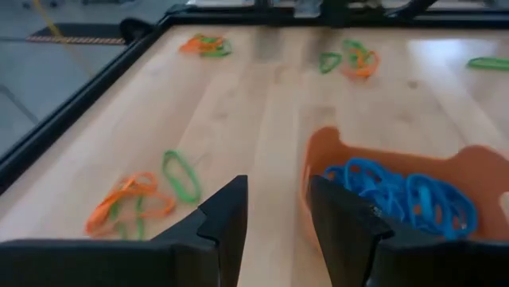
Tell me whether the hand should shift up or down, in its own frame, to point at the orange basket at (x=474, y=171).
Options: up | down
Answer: down
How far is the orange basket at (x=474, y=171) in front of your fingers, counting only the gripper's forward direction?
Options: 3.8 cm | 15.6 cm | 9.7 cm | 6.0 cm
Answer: 9.7 cm
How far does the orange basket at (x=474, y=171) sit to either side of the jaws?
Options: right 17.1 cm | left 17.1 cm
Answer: right 17.1 cm
